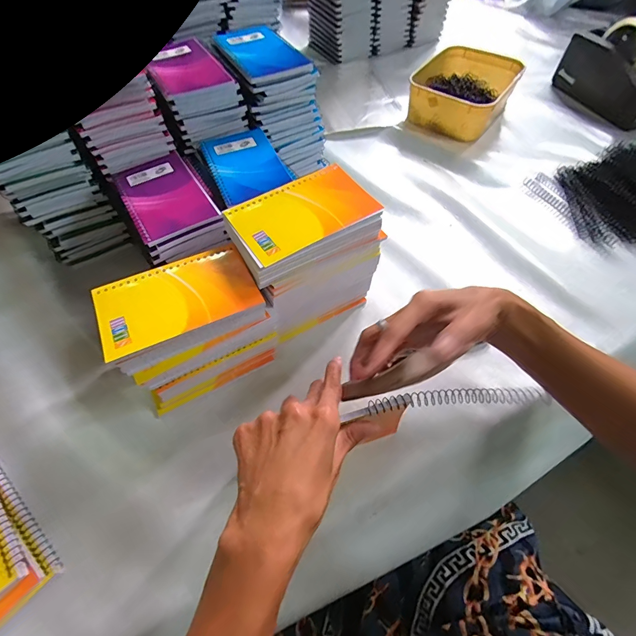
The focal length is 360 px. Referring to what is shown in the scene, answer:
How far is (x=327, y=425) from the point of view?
25.2cm

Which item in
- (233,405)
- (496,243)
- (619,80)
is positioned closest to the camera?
(233,405)

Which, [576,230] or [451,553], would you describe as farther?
[576,230]

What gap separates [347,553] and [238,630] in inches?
6.78

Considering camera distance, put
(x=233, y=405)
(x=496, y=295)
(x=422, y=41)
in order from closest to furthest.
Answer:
(x=496, y=295) < (x=233, y=405) < (x=422, y=41)

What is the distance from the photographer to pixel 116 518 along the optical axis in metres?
0.318

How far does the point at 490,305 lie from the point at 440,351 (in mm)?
90

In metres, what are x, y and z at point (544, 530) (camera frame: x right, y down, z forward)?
(0.720, 0.674, 1.155)

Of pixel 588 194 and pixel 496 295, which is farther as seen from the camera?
pixel 588 194

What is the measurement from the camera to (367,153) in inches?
24.83

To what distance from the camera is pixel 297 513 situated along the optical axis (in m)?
0.221

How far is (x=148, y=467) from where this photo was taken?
34.4 centimetres

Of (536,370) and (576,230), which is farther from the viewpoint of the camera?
(576,230)

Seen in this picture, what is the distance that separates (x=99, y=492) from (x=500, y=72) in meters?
0.912

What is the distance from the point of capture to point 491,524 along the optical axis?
1.376 feet

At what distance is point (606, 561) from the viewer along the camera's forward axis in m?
1.072

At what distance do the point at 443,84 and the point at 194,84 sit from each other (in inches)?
19.60

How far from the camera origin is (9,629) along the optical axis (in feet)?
0.913

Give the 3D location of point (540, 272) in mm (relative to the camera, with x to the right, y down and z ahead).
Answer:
(295, -60, 483)

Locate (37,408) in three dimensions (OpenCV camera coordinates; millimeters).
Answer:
(-298, 96, 386)

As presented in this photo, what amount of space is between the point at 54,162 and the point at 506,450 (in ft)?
1.899

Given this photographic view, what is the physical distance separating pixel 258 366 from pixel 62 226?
313 millimetres

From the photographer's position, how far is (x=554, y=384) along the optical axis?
33.6cm
